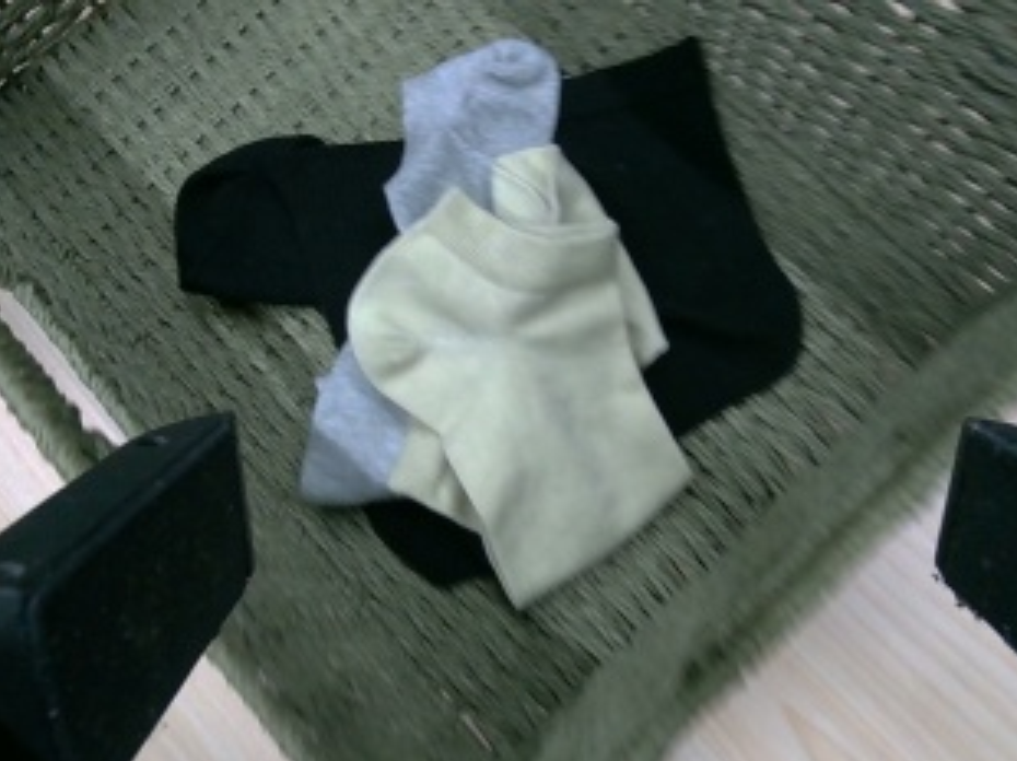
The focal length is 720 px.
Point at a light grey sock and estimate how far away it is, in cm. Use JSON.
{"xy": [480, 106], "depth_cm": 28.2}
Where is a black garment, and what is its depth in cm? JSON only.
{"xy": [283, 221], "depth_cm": 29.2}
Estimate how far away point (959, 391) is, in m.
0.186
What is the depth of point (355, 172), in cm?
29.1
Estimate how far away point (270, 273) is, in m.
0.287
